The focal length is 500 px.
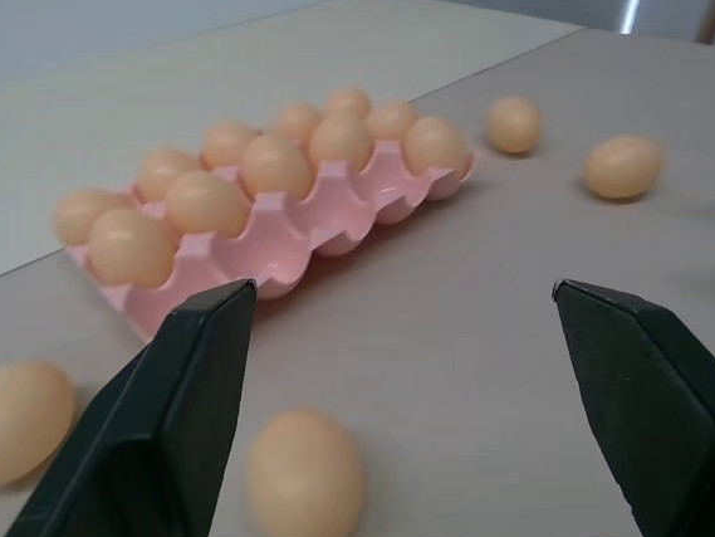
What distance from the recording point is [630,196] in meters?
0.309

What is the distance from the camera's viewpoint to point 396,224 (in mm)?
305

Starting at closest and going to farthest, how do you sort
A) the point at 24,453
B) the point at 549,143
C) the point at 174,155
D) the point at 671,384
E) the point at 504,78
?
the point at 671,384
the point at 24,453
the point at 174,155
the point at 549,143
the point at 504,78

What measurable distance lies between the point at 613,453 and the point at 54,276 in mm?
295

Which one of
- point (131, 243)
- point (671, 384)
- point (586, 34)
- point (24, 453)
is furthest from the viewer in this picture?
point (586, 34)

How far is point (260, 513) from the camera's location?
151mm

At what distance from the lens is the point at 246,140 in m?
0.305

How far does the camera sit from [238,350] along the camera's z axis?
8.9cm

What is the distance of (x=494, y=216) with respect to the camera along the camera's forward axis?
306mm

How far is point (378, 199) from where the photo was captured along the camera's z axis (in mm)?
265

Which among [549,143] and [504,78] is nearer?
[549,143]

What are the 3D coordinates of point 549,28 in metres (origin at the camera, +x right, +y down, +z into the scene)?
(0.244, -0.306, 0.626)

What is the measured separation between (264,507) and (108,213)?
0.164 m

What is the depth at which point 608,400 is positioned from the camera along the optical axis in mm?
83

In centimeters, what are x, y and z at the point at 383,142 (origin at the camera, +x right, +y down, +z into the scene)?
(1.7, -8.0, 31.5)

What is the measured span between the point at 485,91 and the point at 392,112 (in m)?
0.179

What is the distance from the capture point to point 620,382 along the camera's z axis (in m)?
0.079

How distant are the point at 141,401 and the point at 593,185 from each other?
1.026ft

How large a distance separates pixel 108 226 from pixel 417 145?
0.584ft

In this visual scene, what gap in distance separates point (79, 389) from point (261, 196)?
0.127 m

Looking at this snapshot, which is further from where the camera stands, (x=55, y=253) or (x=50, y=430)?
(x=55, y=253)

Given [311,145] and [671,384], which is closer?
[671,384]

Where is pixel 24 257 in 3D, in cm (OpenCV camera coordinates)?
(-19.9, -0.7, 29.3)
